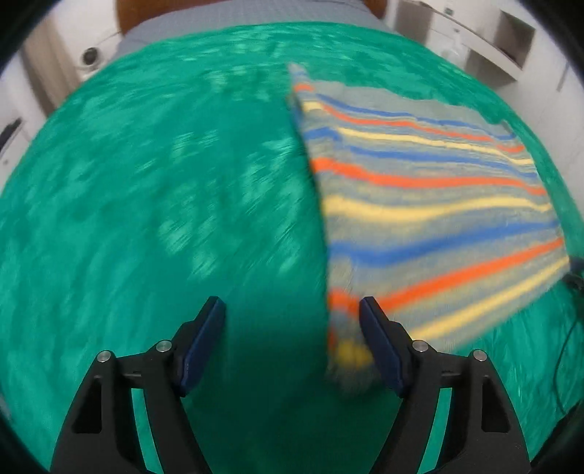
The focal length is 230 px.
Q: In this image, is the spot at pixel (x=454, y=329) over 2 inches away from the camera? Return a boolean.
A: True
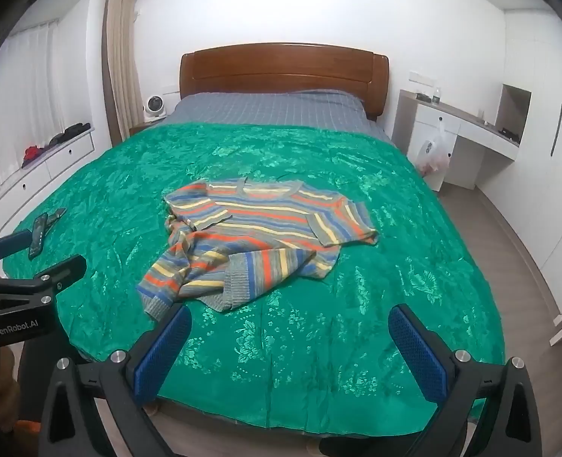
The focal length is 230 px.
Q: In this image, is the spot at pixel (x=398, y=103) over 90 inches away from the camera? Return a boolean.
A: False
